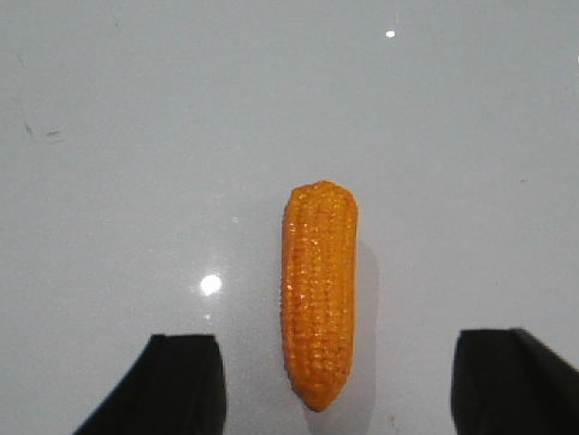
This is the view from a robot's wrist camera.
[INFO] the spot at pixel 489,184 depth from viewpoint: 0.396 meters.
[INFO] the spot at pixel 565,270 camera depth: 0.353 meters.
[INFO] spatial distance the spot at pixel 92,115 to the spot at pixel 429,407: 0.330 meters.
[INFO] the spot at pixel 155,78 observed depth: 0.489 meters.
